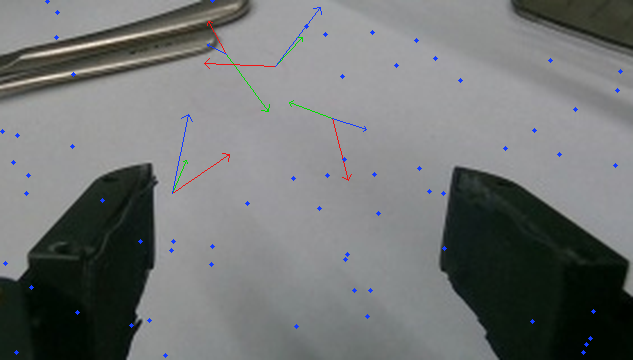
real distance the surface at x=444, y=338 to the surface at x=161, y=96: 5.3 inches
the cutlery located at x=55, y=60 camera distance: 8.2 inches
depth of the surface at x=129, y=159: 6.8 inches
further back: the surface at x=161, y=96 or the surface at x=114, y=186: the surface at x=161, y=96
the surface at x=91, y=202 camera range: 3.1 inches
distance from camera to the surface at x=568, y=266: 2.7 inches
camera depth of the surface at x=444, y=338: 5.0 inches
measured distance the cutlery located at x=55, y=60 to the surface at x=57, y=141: 2.0 inches
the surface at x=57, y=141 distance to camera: 7.2 inches
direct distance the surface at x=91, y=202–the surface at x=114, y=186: 0.3 inches
